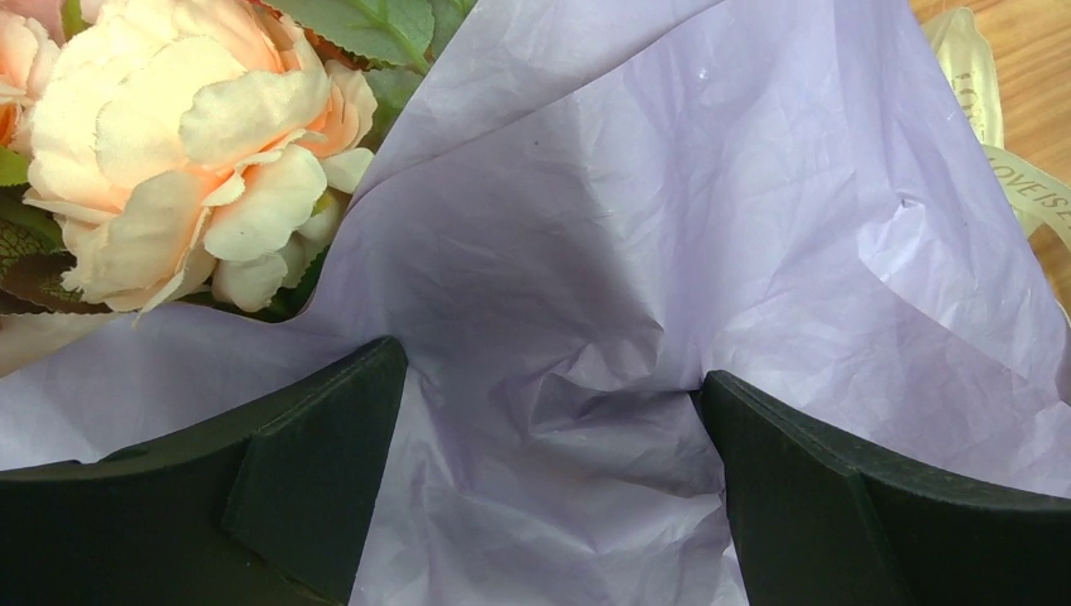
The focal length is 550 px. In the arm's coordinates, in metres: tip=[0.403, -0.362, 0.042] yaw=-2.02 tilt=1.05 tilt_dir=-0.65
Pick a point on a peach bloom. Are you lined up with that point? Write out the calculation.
Peach bloom: at (198, 125)
Where the gripper would land, going straight down: (542, 376)
Offset right in the image ≈ -0.077 m
Offset up in the image ≈ 0.040 m
Image right, in the arm's axes = (cos(yaw), sin(yaw)) = (cos(-2.02), sin(-2.02)) = (-0.434, -0.901)
Image up, in the arm's axes = (-sin(yaw), cos(yaw)) = (0.901, -0.434)
Move = offset right × image right + offset up × image up = -0.077 × (-0.434, -0.901) + 0.040 × (0.901, -0.434) = (0.069, 0.052) m
New position = tip + move = (0.403, -0.362) + (0.069, 0.052) = (0.472, -0.310) m
Distance to move = √(0.069² + 0.052²) = 0.086 m
Lined up (within 0.02 m)? 0.086 ≥ 0.02, so no
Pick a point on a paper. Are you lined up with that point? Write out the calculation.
Paper: at (697, 196)
Where the gripper would land, going straight down: (542, 376)
Offset right in the image ≈ 0.022 m
Offset up in the image ≈ 0.042 m
Image right, in the arm's axes = (cos(yaw), sin(yaw)) = (cos(-2.02), sin(-2.02)) = (-0.434, -0.901)
Image up, in the arm's axes = (-sin(yaw), cos(yaw)) = (0.901, -0.434)
Move = offset right × image right + offset up × image up = 0.022 × (-0.434, -0.901) + 0.042 × (0.901, -0.434) = (0.028, -0.038) m
New position = tip + move = (0.403, -0.362) + (0.028, -0.038) = (0.431, -0.400) m
Distance to move = √(0.028² + (-0.038)²) = 0.047 m
Lined up (within 0.02 m)? 0.047 ≥ 0.02, so no
